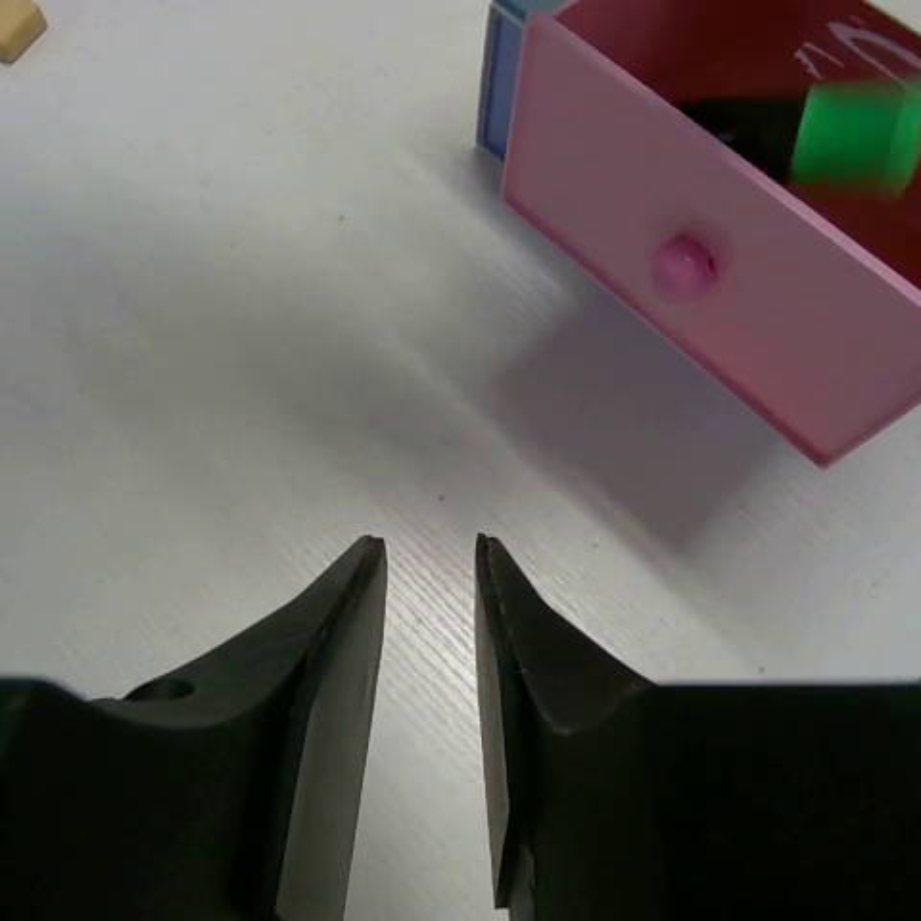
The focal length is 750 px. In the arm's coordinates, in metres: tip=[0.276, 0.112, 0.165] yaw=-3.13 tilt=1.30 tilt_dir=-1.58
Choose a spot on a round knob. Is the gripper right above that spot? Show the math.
Round knob: at (684, 267)
Where the gripper would land: (413, 675)
Gap right in the picture: about 0.073 m
Gap up in the picture: about 0.098 m
Picture right, in the arm's axes = (cos(yaw), sin(yaw)) = (cos(-3.13), sin(-3.13)) = (-1.000, -0.012)
Picture up, in the arm's axes = (-sin(yaw), cos(yaw)) = (0.012, -1.000)
Move = gap right * picture right + gap up * picture up = 0.073 * (-1.000, -0.012) + 0.098 * (0.012, -1.000) = (-0.072, -0.099) m
New position = tip + move = (0.276, 0.112) + (-0.072, -0.099) = (0.204, 0.013) m
Length of the move = sqrt((-0.072)^2 + (-0.099)^2) = 0.122 m
Lined up (within 0.02 m)? 0.122 >= 0.02, so no
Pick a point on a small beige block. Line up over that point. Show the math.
Small beige block: at (6, 27)
Where the gripper would land: (413, 675)
Gap right in the picture: about -0.220 m
Gap up in the picture: about 0.318 m
Picture right, in the arm's axes = (cos(yaw), sin(yaw)) = (cos(-3.13), sin(-3.13)) = (-1.000, -0.012)
Picture up, in the arm's axes = (-sin(yaw), cos(yaw)) = (0.012, -1.000)
Move = gap right * picture right + gap up * picture up = -0.220 * (-1.000, -0.012) + 0.318 * (0.012, -1.000) = (0.224, -0.315) m
New position = tip + move = (0.276, 0.112) + (0.224, -0.315) = (0.500, -0.203) m
Length of the move = sqrt(0.224^2 + (-0.315)^2) = 0.387 m
Lined up before the move (within 0.02 m)? 0.387 >= 0.02, so no
